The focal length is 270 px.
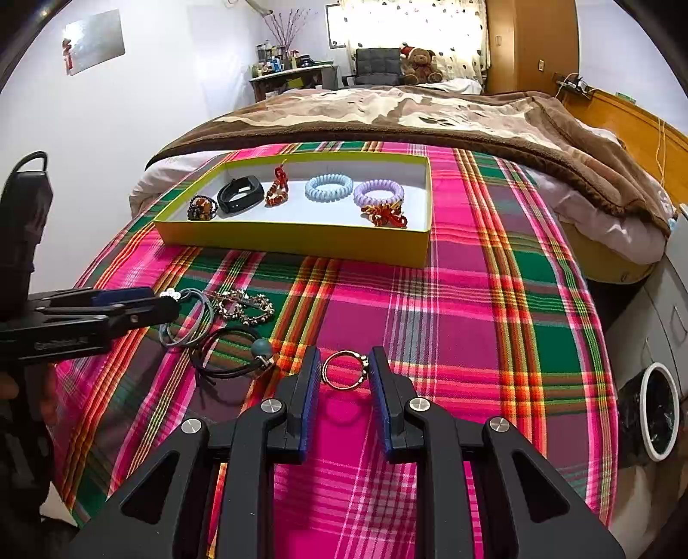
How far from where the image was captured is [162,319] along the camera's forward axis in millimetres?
148

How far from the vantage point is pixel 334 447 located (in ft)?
0.370

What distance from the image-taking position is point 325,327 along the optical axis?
0.528ft

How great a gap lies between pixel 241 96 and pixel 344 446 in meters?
2.577

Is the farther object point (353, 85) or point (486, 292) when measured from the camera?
point (353, 85)

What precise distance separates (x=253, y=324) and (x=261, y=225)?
75 mm

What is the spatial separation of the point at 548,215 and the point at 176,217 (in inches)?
16.76

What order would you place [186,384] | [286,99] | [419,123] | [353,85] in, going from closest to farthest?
1. [186,384]
2. [419,123]
3. [286,99]
4. [353,85]

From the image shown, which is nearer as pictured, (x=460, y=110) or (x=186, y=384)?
(x=186, y=384)

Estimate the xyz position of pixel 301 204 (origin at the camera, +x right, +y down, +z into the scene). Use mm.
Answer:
(-42, -86, 260)

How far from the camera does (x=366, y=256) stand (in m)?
0.191

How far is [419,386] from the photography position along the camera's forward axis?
0.428ft

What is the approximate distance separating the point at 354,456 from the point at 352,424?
17 mm

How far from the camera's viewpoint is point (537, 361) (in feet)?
0.415

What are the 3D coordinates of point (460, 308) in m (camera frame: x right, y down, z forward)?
(0.077, 0.013, 0.160)

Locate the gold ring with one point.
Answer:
(345,370)

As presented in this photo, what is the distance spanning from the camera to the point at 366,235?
0.574 feet

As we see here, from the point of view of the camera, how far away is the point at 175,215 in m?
0.258
